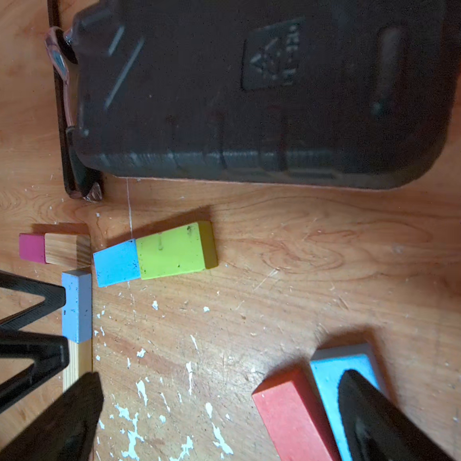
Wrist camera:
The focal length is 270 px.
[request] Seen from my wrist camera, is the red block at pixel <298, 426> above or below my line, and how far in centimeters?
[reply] down: 5.8 cm
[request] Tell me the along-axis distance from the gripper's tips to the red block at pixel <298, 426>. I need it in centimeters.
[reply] 2.0 cm
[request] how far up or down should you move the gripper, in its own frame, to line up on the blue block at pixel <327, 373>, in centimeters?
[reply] down: 2.8 cm
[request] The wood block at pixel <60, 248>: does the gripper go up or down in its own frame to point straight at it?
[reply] down
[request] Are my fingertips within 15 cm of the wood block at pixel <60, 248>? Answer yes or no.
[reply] no
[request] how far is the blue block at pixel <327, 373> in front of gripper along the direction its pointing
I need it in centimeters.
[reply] 2.7 cm
